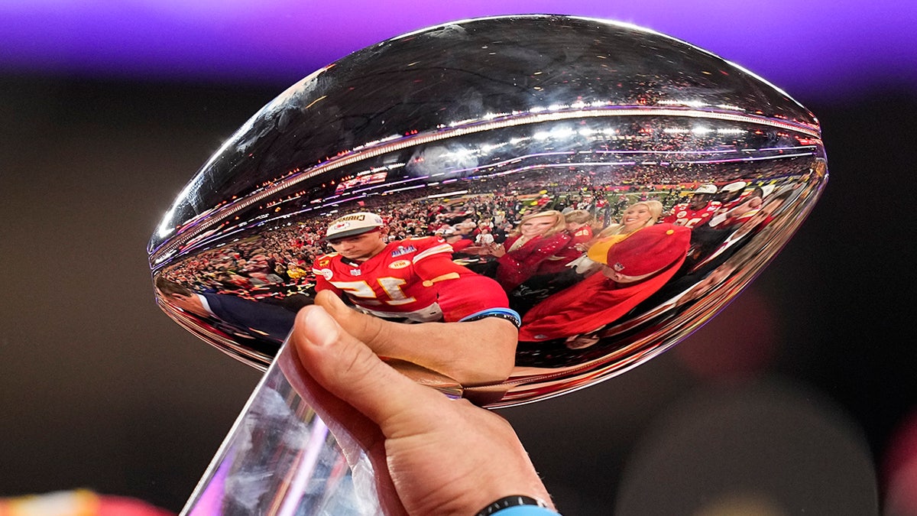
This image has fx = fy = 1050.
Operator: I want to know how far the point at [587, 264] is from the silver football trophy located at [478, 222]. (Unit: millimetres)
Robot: Roughly 53 mm.
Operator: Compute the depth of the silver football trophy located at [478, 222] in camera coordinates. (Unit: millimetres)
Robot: Roughly 411 mm.
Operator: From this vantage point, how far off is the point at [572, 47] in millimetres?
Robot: Roughly 448 mm.
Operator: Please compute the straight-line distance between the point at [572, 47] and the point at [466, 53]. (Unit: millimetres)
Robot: Roughly 46 mm.
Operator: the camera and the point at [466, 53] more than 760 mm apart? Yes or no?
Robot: No.
